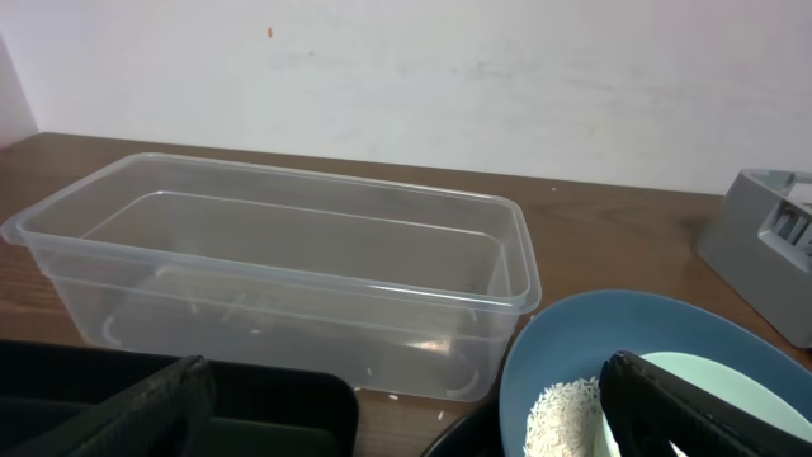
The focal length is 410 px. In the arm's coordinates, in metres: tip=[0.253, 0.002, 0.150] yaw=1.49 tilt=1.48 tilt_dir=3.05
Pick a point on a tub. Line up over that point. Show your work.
Tub: pixel (281, 274)
Where the gripper would land: below the image
Gap right in the image ≈ -0.063 m
Gap up in the image ≈ 0.114 m
Image right, in the arm's axes = (cos(yaw), sin(yaw)) = (cos(1.49), sin(1.49)) = (0.081, 0.997)
Image up, in the arm's axes = (-sin(yaw), cos(yaw)) = (-0.997, 0.081)
Move = gap right × image right + gap up × image up = -0.063 × (0.081, 0.997) + 0.114 × (-0.997, 0.081) = (-0.119, -0.054) m
New position = tip + move = (0.253, 0.002) + (-0.119, -0.054) = (0.134, -0.052) m
Distance to move = √((-0.119)² + (-0.054)²) = 0.131 m
Lined up before the move (within 0.02 m)? 0.131 ≥ 0.02, so no
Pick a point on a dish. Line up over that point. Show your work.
Dish: pixel (572, 356)
Where the gripper would land: below the image
Gap right in the image ≈ 0.121 m
Gap up in the image ≈ 0.125 m
Image right, in the arm's axes = (cos(yaw), sin(yaw)) = (cos(1.49), sin(1.49)) = (0.081, 0.997)
Image up, in the arm's axes = (-sin(yaw), cos(yaw)) = (-0.997, 0.081)
Move = gap right × image right + gap up × image up = 0.121 × (0.081, 0.997) + 0.125 × (-0.997, 0.081) = (-0.115, 0.131) m
New position = tip + move = (0.253, 0.002) + (-0.115, 0.131) = (0.138, 0.133) m
Distance to move = √((-0.115)² + 0.131²) = 0.174 m
Lined up before the move (within 0.02 m)? 0.174 ≥ 0.02, so no
